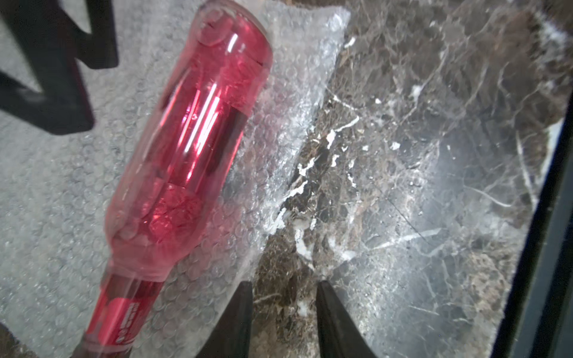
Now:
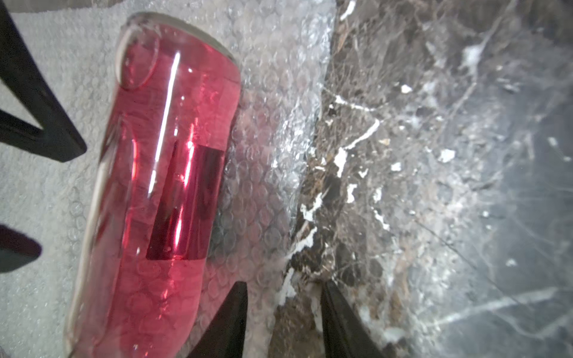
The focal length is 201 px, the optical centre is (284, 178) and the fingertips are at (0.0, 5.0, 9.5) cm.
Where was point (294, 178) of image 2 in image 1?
[297, 142]
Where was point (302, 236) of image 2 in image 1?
[296, 185]
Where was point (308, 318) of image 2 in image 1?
[291, 244]
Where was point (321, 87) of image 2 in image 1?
[325, 87]
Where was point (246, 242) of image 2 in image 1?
[253, 185]
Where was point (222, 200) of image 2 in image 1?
[237, 151]
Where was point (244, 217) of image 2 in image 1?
[255, 165]
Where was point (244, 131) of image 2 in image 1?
[264, 104]
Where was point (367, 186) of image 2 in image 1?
[345, 157]
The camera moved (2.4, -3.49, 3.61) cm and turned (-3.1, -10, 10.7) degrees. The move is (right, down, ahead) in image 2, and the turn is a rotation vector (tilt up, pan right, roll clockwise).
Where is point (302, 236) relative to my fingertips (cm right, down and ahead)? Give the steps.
Same point in image 1: (296, 185)
Lens distortion: small
Corrected for the turn = (296, 185) rotated by (3.1, 10, -10.7) degrees = (332, 168)
Shift in y = 168 - 236 = -68 px
Pixels from centre = 168 - 178 = -10 px
Depth = (focal length * move down - pixels from centre * move ahead) / shift = (201 * (-3.49) - (-10) * 3.61) / (-68) = (-701.49 - (-36.1)) / (-68) = -665.39 / (-68) = 9.8 cm
Right of the camera: about 0.9 cm
Down from the camera: about 2.6 cm
From the fingertips = (right, down, depth) - fingertips = (0.9, 2.6, 9.8) - (0.0, 5.0, 9.5) = (0.9, -2.4, 0.3) cm
Is that point where the fingertips would close? no
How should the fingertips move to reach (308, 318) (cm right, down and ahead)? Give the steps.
Same point in image 1: (291, 244)
Lens distortion: small
Corrected for the turn = (291, 244) rotated by (3.1, 10, -10.7) degrees = (338, 228)
Shift in y = 228 - 318 = -90 px
Pixels from centre = 228 - 178 = 50 px
Depth = (focal length * move down - pixels from centre * move ahead) / shift = (201 * (-3.49) - 50 * 3.61) / (-90) = (-701.49 - 180.5) / (-90) = -881.99 / (-90) = 9.8 cm
Right of the camera: about 1.2 cm
Down from the camera: about 6.4 cm
From the fingertips = (right, down, depth) - fingertips = (1.2, 6.4, 9.8) - (0.0, 5.0, 9.5) = (1.2, 1.4, 0.3) cm
Is that point where the fingertips would close? maybe
